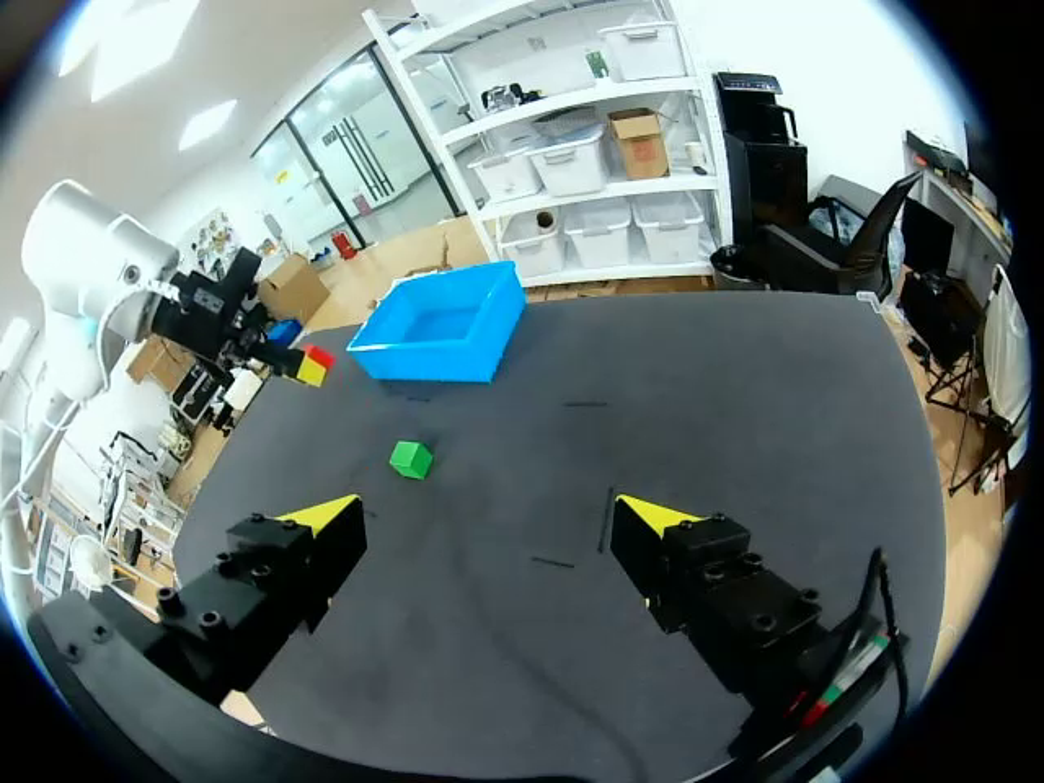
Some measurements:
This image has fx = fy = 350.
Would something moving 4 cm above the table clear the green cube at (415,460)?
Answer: yes
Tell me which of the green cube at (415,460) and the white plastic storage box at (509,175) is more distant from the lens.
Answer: I'd go with the white plastic storage box.
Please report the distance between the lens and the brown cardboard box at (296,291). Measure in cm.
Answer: Approximately 283.5 cm.
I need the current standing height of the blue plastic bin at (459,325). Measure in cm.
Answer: Its top is 7.0 cm up.
